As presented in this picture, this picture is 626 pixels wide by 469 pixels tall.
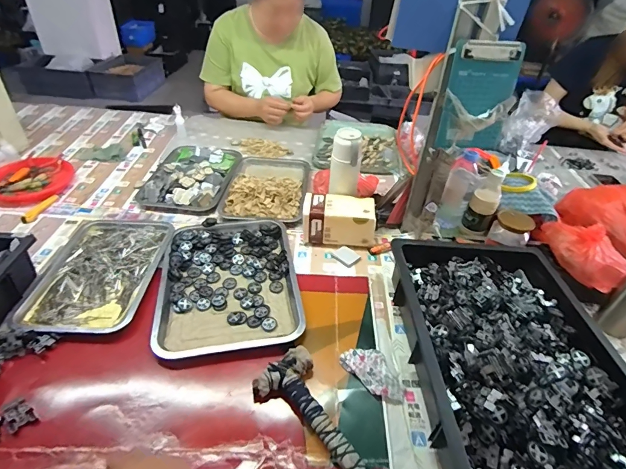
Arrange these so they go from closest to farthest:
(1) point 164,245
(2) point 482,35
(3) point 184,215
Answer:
(2) point 482,35 → (1) point 164,245 → (3) point 184,215

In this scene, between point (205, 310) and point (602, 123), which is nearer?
point (205, 310)

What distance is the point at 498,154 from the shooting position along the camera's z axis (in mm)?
1210

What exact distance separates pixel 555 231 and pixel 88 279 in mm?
954

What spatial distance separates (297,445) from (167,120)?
1.165 metres

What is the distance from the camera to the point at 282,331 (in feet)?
2.196

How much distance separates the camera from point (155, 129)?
1276 mm

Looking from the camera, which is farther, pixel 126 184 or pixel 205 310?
pixel 126 184

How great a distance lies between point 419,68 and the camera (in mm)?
719

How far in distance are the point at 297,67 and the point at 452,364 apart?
1.124 meters

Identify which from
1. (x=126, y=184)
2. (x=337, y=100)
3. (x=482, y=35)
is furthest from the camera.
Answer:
(x=337, y=100)

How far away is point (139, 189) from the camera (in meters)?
1.010

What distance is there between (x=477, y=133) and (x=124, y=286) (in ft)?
2.406

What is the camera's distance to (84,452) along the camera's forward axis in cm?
49.9

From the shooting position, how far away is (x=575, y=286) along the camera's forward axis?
0.805 m

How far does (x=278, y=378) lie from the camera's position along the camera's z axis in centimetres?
57.5

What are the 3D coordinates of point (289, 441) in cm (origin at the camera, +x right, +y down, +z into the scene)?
(-3.3, 29.1, 52.9)

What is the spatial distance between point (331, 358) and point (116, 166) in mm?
864

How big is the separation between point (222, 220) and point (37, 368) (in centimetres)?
45.0

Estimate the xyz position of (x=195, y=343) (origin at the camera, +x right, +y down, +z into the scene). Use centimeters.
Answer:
(-20.2, 18.7, 64.7)

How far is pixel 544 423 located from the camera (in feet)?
1.618

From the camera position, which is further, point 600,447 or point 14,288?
point 14,288

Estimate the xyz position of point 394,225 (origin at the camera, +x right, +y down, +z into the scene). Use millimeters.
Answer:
(194, -21, 900)
